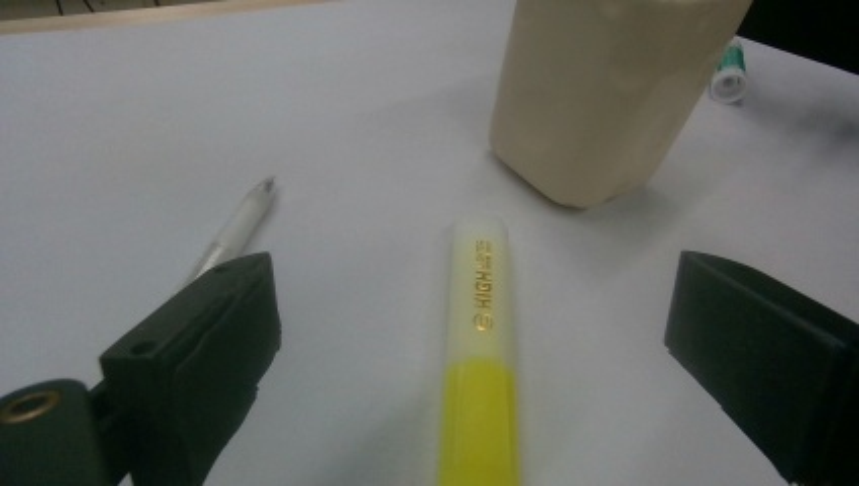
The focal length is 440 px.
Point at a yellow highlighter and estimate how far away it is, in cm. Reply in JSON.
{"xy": [479, 460], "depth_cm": 12.8}
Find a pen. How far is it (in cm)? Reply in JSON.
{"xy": [225, 248], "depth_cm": 18.7}
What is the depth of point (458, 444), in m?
0.132
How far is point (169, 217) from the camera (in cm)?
20.4
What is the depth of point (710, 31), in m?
0.183
